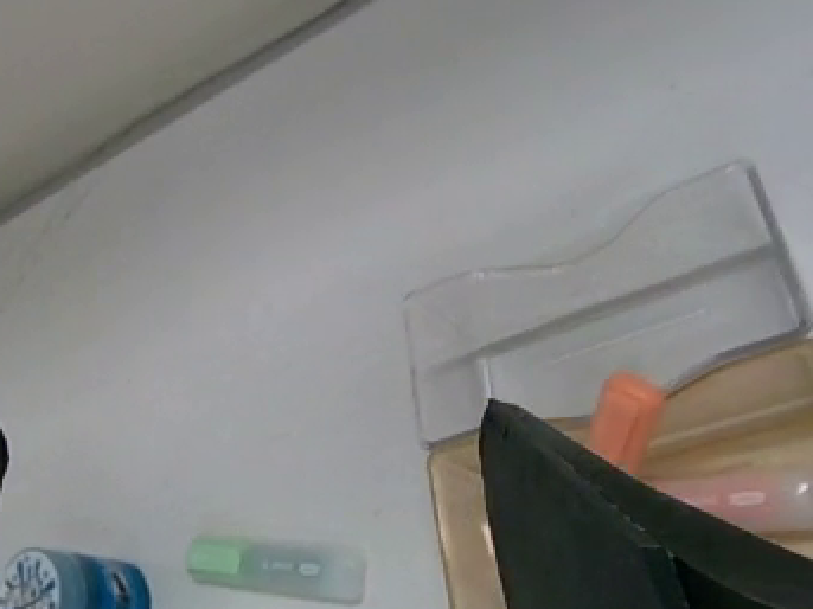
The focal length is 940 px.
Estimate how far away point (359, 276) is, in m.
0.549
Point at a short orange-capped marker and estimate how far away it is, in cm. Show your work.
Position in the image: (629, 411)
Edges: (596, 407), (655, 433)
Apparent size = sqrt((655 - 596)**2 + (433 - 407)**2) = 64 px
True size ~ 2.4 cm
Distance = focal length * true size / apparent size = 940 * 2.4 / 64 = 35.2 cm
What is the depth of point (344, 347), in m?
0.538
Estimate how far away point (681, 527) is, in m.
0.092
